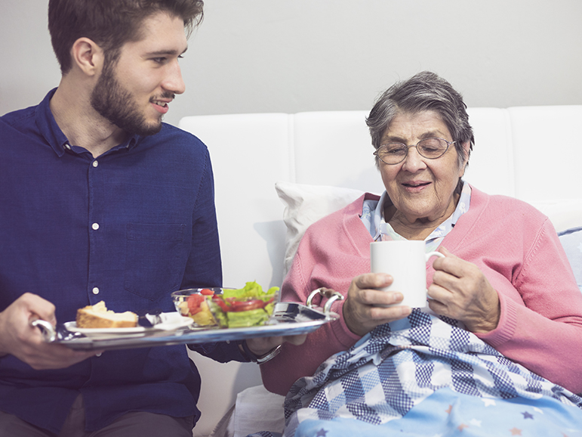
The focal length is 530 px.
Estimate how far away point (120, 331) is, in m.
0.882
